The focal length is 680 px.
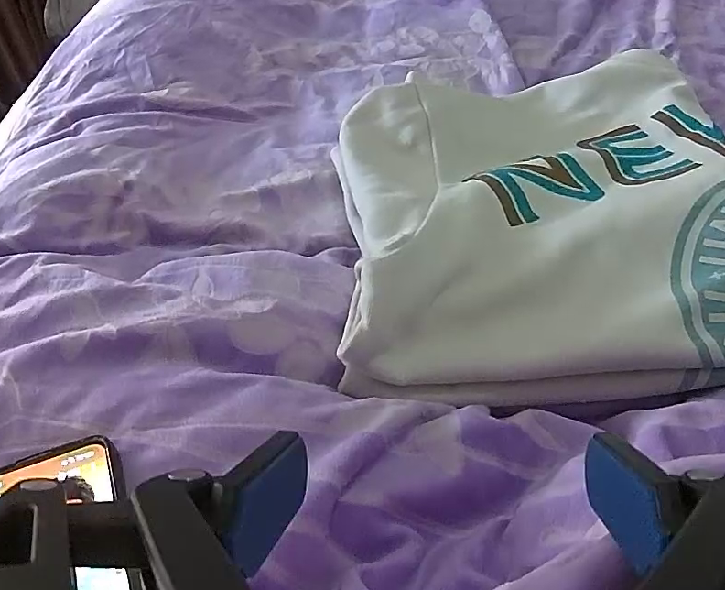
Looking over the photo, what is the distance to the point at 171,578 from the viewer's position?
7.4 cm

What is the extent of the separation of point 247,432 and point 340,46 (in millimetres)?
463

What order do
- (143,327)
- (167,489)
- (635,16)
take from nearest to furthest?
(167,489), (143,327), (635,16)

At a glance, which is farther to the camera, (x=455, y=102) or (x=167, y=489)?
(x=455, y=102)

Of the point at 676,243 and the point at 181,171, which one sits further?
the point at 181,171

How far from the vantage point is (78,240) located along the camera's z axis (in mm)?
413

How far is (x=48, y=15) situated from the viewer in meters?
1.84

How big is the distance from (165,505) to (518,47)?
572 mm

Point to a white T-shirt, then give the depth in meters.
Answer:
[562, 239], 0.341 meters

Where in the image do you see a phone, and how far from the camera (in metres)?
(87, 463), 0.244 metres

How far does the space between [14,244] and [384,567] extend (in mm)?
316

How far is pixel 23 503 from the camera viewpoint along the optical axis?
0.09m

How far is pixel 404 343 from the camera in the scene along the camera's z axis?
0.991 ft

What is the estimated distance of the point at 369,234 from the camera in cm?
35.0

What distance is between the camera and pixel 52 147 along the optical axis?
49.6 cm

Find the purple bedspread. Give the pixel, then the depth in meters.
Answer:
(168, 184), 0.455 meters

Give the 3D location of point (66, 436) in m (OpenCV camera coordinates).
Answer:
(-0.123, 0.058, 0.258)

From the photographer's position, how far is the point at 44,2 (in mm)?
1818

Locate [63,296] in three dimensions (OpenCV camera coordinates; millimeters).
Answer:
(-159, 1, 336)

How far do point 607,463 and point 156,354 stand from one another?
0.23 meters
